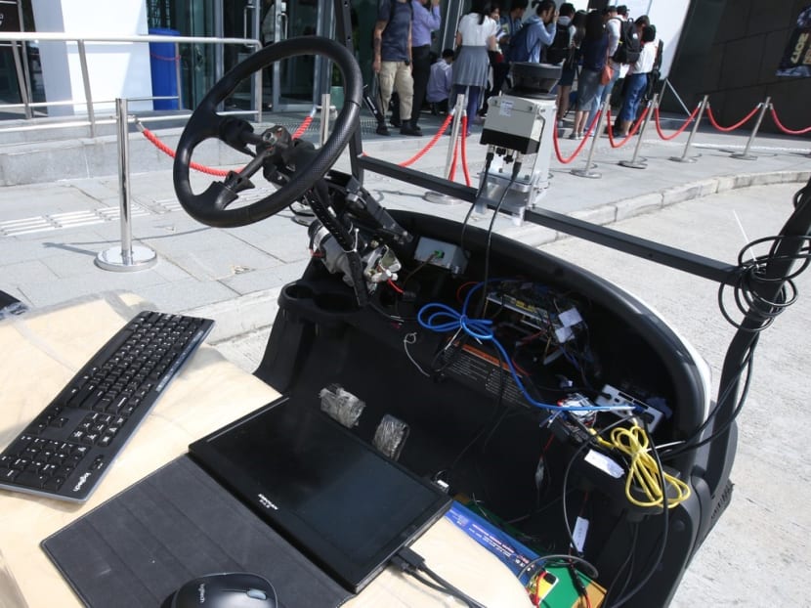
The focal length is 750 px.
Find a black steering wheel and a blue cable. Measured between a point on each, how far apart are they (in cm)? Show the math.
Black steering wheel: at (263, 144), depth ≈ 104.9 cm
Blue cable: at (486, 333), depth ≈ 115.7 cm
Gap in the image plane ≈ 41.9 cm
Depth gap = 115.7 - 104.9 = 10.8 cm
Straight-line distance = sqrt(gap in the image plane^2 + depth gap^2) = sqrt(41.9^2 + 10.8^2) = 43.3 cm
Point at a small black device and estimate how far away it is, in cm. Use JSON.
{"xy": [321, 487], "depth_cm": 93.6}
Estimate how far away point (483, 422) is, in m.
1.230
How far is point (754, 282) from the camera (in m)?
0.961
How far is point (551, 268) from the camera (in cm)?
110.5
